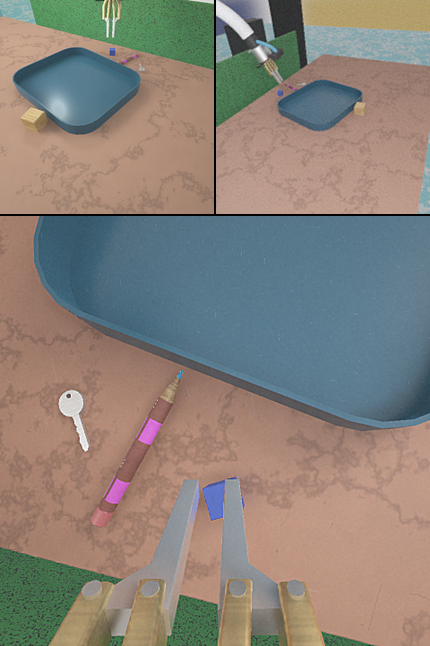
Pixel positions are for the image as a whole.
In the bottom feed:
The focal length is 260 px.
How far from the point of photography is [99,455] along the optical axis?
21.4cm

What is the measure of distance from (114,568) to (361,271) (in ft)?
0.943

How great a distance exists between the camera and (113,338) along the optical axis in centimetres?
21.7

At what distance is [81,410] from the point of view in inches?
8.49

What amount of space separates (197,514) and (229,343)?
5.15 inches

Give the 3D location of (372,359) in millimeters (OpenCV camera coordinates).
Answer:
(112, -50, 176)

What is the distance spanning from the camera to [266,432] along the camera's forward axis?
0.625 feet

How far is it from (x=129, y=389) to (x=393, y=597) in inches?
9.53

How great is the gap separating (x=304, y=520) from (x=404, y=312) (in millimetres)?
163

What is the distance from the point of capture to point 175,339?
8.05 inches

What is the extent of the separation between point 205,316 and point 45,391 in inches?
5.70

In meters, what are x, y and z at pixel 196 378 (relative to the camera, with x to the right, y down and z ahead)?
(-0.014, -0.041, 0.203)

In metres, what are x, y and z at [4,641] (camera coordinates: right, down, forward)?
(-0.292, 0.293, 0.387)

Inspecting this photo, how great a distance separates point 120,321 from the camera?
21.4 cm

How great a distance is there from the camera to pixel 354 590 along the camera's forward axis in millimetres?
173

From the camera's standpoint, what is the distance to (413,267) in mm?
174

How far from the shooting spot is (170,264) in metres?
0.209
